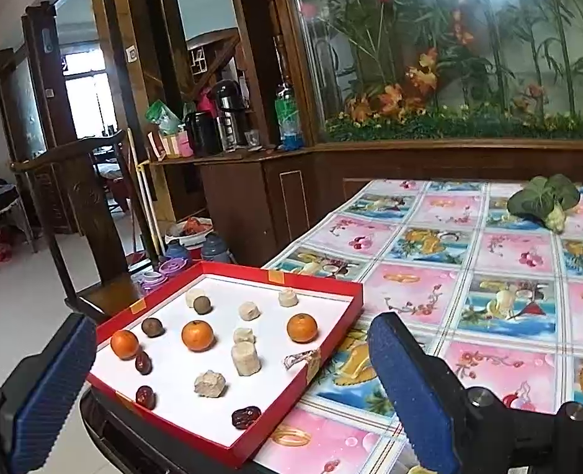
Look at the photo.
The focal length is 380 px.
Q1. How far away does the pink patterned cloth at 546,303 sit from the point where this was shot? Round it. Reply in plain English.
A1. Measured from the camera, the pink patterned cloth at 546,303 is 40cm away.

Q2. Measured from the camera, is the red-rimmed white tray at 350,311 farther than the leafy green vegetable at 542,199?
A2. No.

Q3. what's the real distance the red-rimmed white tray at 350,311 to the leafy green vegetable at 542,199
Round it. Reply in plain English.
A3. The 3D distance between the red-rimmed white tray at 350,311 and the leafy green vegetable at 542,199 comes to 44cm.

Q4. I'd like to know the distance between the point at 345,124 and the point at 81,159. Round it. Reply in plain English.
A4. The straight-line distance between the point at 345,124 and the point at 81,159 is 116cm.

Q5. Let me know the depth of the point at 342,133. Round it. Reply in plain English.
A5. The distance between the lens and the point at 342,133 is 173cm.

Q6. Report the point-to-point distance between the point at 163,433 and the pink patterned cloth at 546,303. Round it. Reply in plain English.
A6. The vector from the point at 163,433 to the pink patterned cloth at 546,303 has a length of 46cm.

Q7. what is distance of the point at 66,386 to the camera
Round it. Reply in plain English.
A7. The distance from the camera to the point at 66,386 is 9cm.

